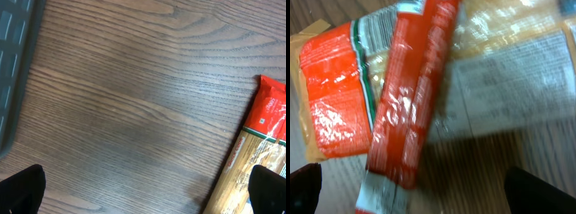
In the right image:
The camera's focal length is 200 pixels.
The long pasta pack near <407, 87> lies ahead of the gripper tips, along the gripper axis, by 1.7 centimetres.
